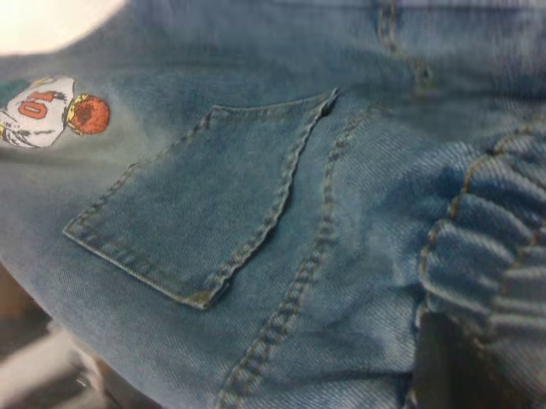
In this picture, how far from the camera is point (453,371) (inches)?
Around 3.8 in.

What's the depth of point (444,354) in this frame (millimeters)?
Around 102 mm.

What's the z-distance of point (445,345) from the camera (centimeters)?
10.5 cm or so.

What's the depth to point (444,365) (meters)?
I'd estimate 0.098 m.

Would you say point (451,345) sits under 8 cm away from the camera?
No

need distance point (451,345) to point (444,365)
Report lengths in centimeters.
Around 0.8 cm.

